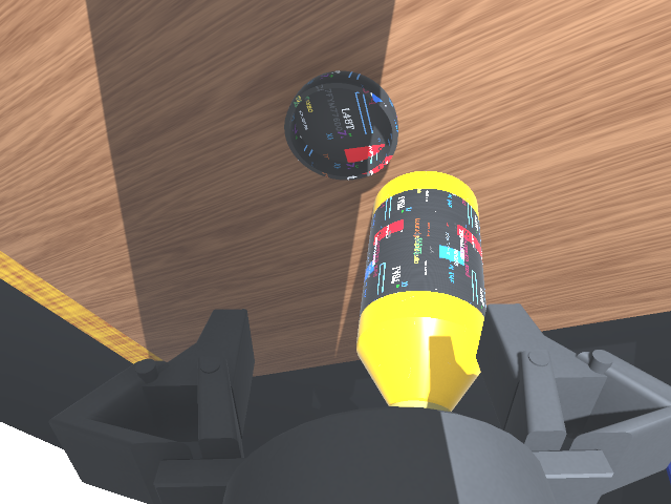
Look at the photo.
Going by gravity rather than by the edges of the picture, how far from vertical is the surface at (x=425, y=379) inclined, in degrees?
approximately 33°
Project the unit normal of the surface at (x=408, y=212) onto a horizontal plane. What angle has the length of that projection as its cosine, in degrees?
approximately 0°
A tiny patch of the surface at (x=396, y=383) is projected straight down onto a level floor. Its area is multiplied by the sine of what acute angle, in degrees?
approximately 34°
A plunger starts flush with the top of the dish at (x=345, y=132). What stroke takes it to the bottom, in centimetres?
approximately 1 centimetre
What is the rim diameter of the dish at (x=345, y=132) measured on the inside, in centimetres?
approximately 5 centimetres
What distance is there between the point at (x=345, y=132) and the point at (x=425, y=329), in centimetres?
approximately 11 centimetres
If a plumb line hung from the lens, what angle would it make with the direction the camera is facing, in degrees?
approximately 49°
